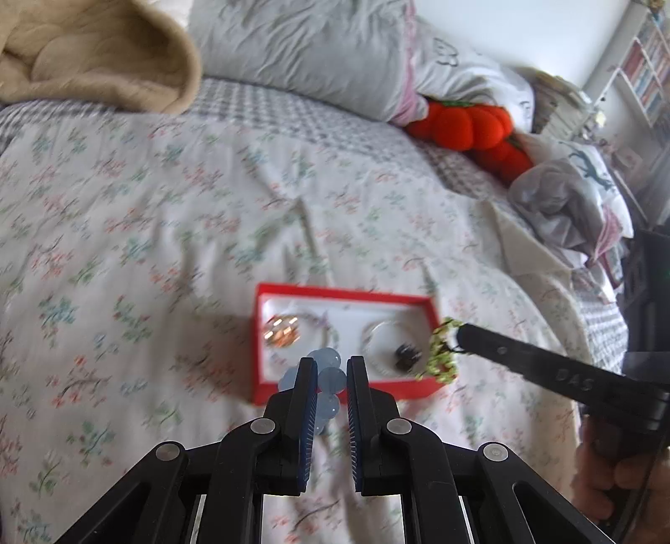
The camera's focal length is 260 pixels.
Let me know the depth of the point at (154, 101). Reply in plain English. From the lens, the point at (154, 101) is about 36.3 centimetres away.
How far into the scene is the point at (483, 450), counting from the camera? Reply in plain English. The point at (483, 450) sits 6.3 centimetres from the camera.
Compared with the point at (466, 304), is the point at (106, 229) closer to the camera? Yes
